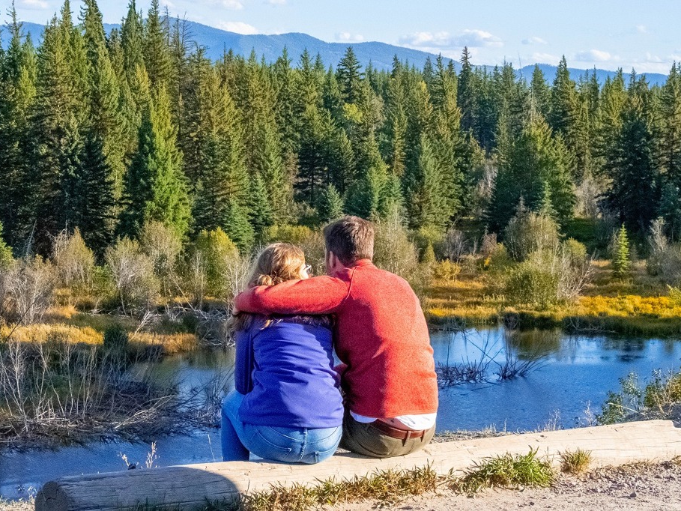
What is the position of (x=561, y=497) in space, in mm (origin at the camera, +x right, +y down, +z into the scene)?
(1374, 1507, 5375)

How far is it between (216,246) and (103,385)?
51.5 ft

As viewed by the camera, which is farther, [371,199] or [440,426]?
[371,199]

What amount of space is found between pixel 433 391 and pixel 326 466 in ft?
2.51

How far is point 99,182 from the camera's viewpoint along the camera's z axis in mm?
44431

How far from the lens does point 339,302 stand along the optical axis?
4738 millimetres

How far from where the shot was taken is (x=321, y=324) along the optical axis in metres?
4.76

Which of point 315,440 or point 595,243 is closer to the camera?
point 315,440

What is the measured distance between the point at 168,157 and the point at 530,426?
93.2ft

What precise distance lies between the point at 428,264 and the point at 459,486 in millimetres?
35602

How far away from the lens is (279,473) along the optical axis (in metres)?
4.96

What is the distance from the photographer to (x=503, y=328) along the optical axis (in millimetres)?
33863

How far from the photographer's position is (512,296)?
36554 millimetres

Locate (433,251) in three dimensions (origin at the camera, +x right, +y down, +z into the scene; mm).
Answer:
(4804, -213, 44702)

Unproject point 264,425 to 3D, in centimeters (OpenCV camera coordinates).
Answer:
(-42, 94, 474)

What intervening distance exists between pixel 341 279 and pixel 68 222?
41.0 m

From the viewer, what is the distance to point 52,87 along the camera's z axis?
4830 cm

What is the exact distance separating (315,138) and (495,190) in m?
14.1

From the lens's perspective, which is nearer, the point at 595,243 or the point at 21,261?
the point at 21,261

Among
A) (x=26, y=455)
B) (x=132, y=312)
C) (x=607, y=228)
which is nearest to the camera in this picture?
(x=26, y=455)

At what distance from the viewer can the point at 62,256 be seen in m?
38.2

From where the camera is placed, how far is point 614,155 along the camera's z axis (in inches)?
2075

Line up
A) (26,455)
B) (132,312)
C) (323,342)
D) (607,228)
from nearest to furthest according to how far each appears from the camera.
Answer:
(323,342) → (26,455) → (132,312) → (607,228)
